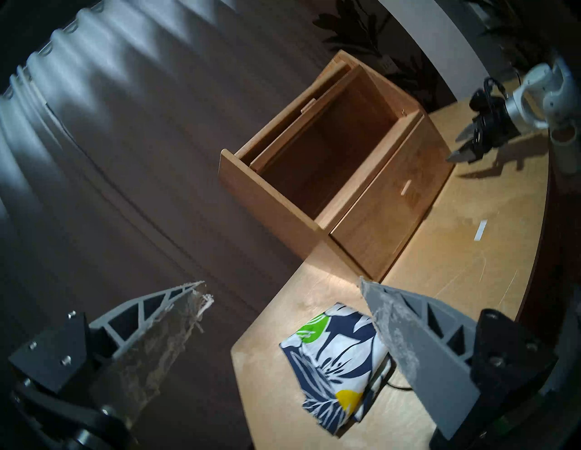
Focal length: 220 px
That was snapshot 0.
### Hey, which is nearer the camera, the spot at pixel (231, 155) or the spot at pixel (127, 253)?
the spot at pixel (231, 155)

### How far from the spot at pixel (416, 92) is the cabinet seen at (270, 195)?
157.3 centimetres

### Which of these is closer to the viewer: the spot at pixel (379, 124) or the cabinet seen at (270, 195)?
the cabinet seen at (270, 195)

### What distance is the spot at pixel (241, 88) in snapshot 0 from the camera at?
126.5 centimetres

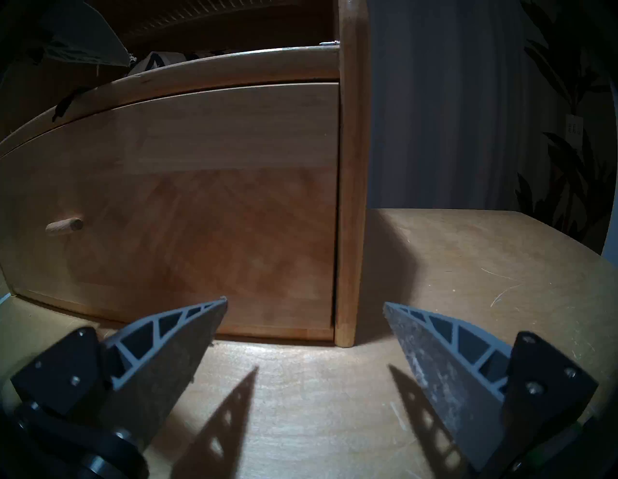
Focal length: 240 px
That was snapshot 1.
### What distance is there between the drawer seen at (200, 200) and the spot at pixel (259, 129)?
4.8 centimetres

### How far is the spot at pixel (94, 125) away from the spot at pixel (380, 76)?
96.5 centimetres

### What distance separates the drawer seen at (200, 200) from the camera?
12.1 centimetres

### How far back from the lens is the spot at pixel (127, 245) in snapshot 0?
102.1 centimetres

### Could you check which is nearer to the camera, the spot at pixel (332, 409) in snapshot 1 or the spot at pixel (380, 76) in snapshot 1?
the spot at pixel (332, 409) in snapshot 1

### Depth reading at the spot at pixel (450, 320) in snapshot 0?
6.2 centimetres

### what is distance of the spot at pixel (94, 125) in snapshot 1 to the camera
10.9 centimetres

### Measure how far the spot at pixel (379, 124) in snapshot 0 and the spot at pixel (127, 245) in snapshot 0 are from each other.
120.4 centimetres

